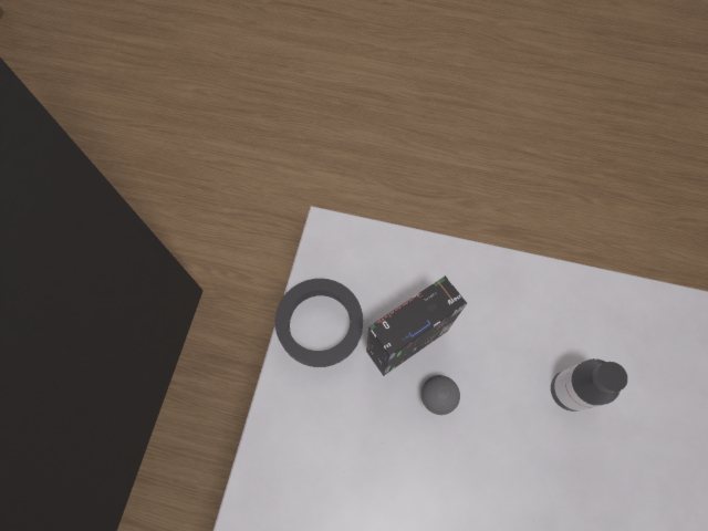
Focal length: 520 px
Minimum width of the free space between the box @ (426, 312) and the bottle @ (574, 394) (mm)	136
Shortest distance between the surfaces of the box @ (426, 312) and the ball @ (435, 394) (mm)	34
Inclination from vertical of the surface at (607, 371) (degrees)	90
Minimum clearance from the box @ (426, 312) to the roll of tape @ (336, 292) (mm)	13
